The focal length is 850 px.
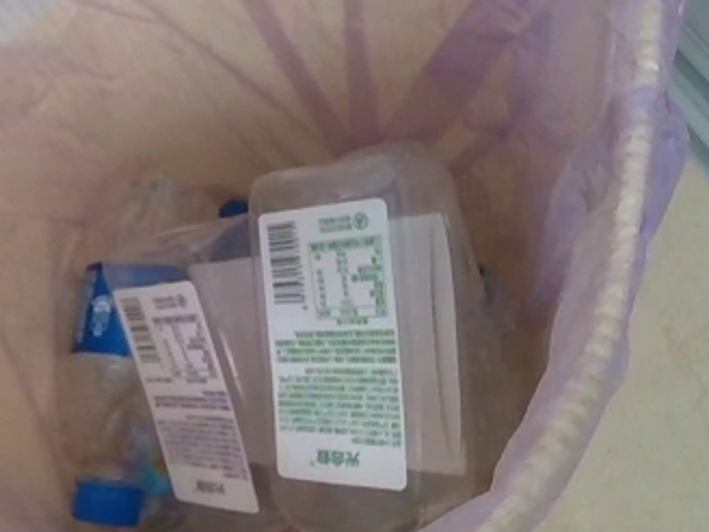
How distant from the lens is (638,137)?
0.133 m

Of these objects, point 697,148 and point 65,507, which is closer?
point 65,507

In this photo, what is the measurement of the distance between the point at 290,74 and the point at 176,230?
0.081 m

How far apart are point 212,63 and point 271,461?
16.8 centimetres

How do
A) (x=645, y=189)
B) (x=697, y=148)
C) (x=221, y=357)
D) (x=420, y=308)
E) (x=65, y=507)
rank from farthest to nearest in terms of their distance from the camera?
1. (x=697, y=148)
2. (x=65, y=507)
3. (x=221, y=357)
4. (x=420, y=308)
5. (x=645, y=189)

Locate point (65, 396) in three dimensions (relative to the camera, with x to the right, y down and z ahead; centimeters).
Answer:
(-12.8, 5.8, 36.1)

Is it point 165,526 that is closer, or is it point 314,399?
point 314,399

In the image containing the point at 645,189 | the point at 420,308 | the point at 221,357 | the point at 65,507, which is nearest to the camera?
the point at 645,189

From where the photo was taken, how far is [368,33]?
33.1 centimetres

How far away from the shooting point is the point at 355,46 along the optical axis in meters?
0.340

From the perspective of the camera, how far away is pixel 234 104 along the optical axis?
14.97 inches

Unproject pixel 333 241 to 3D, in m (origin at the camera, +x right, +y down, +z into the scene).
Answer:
(-0.008, -0.008, 0.283)

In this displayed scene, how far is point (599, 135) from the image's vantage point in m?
0.149

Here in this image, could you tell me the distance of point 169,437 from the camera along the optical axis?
1.129 ft

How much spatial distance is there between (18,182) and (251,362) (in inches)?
5.07

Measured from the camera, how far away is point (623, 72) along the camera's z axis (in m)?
0.141

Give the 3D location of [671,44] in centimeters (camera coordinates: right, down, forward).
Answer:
(4.9, -3.4, 14.3)

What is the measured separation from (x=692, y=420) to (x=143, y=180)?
0.908 ft

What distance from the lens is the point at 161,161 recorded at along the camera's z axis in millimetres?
400

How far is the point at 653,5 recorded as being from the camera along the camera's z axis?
0.142 metres

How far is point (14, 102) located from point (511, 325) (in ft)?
0.746

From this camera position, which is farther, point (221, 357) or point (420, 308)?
point (221, 357)

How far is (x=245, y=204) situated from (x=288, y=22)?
0.414 ft
